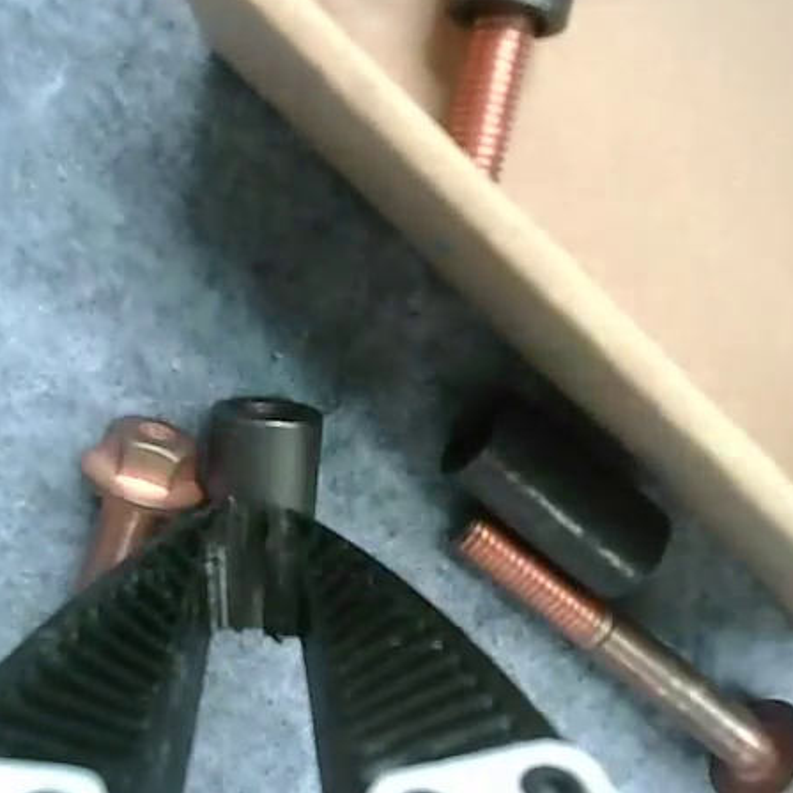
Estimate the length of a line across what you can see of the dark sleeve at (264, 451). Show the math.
Real span ≈ 1.9 cm
Edge pixels: (199, 441), (319, 461)
Span in the image = √((319 − 199)² + (461 − 441)²) = 122 px
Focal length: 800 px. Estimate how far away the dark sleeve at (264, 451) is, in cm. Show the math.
Distance from the camera = focal length × real span / span in the image = 800 × 1.9 / 122 = 12.5 cm
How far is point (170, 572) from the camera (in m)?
0.105
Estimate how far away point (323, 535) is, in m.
0.114
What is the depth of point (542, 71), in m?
0.125
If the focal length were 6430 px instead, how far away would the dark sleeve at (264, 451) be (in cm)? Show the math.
Distance from the camera = focal length × real span / span in the image = 6430 × 1.9 / 122 = 100.1 cm
